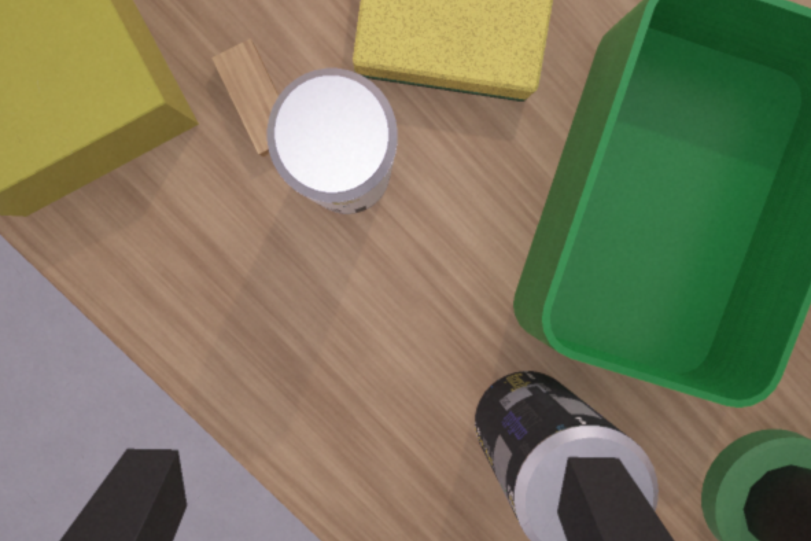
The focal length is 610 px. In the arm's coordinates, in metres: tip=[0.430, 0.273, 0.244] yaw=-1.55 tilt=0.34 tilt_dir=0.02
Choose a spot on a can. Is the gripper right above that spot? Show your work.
Can: at (334, 139)
Going straight down, the gripper lands at: (375, 305)
Offset right in the picture ≈ -0.018 m
Offset up in the picture ≈ 0.081 m
Picture right, in the arm's axes = (cos(yaw), sin(yaw)) = (cos(-1.55), sin(-1.55)) = (0.021, -1.000)
Picture up, in the arm's axes = (-sin(yaw), cos(yaw)) = (1.000, 0.021)
Move = offset right × picture right + offset up × picture up = -0.018 × (0.021, -1.000) + 0.081 × (1.000, 0.021) = (0.081, 0.020) m
Target = tip + move = (0.430, 0.273) + (0.081, 0.020) = (0.511, 0.293) m
Distance to move = √(0.081² + 0.020²) = 0.083 m
Lined up (within 0.02 m)? 0.083 ≥ 0.02, so no
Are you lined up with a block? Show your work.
Block: at (249, 89)
Going straight down, the gripper lands at: (375, 305)
Offset right in the picture ≈ -0.077 m
Offset up in the picture ≈ 0.127 m
Picture right, in the arm's axes = (cos(yaw), sin(yaw)) = (cos(-1.55), sin(-1.55)) = (0.021, -1.000)
Picture up, in the arm's axes = (-sin(yaw), cos(yaw)) = (1.000, 0.021)
Move = offset right × picture right + offset up × picture up = -0.077 × (0.021, -1.000) + 0.127 × (1.000, 0.021) = (0.125, 0.080) m
Target = tip + move = (0.430, 0.273) + (0.125, 0.080) = (0.555, 0.353) m
Distance to move = √(0.125² + 0.080²) = 0.148 m
Lined up (within 0.02 m)? 0.148 ≥ 0.02, so no
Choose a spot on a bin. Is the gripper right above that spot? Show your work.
Bin: at (686, 197)
Going straight down, the gripper lands at: (375, 305)
Offset right in the picture ≈ 0.191 m
Offset up in the picture ≈ 0.073 m
Picture right, in the arm's axes = (cos(yaw), sin(yaw)) = (cos(-1.55), sin(-1.55)) = (0.021, -1.000)
Picture up, in the arm's axes = (-sin(yaw), cos(yaw)) = (1.000, 0.021)
Move = offset right × picture right + offset up × picture up = 0.191 × (0.021, -1.000) + 0.073 × (1.000, 0.021) = (0.077, -0.189) m
Target = tip + move = (0.430, 0.273) + (0.077, -0.189) = (0.507, 0.084) m
Distance to move = √(0.077² + (-0.189)²) = 0.204 m
Lined up (within 0.02 m)? 0.204 ≥ 0.02, so no
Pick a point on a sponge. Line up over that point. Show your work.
Sponge: at (454, 35)
Going straight down, the gripper lands at: (375, 305)
Offset right in the picture ≈ 0.040 m
Offset up in the picture ≈ 0.156 m
Picture right, in the arm's axes = (cos(yaw), sin(yaw)) = (cos(-1.55), sin(-1.55)) = (0.021, -1.000)
Picture up, in the arm's axes = (-sin(yaw), cos(yaw)) = (1.000, 0.021)
Move = offset right × picture right + offset up × picture up = 0.040 × (0.021, -1.000) + 0.156 × (1.000, 0.021) = (0.157, -0.037) m
Target = tip + move = (0.430, 0.273) + (0.157, -0.037) = (0.587, 0.236) m
Distance to move = √(0.157² + (-0.037)²) = 0.161 m
Already lined up (within 0.02 m)? 0.161 ≥ 0.02, so no
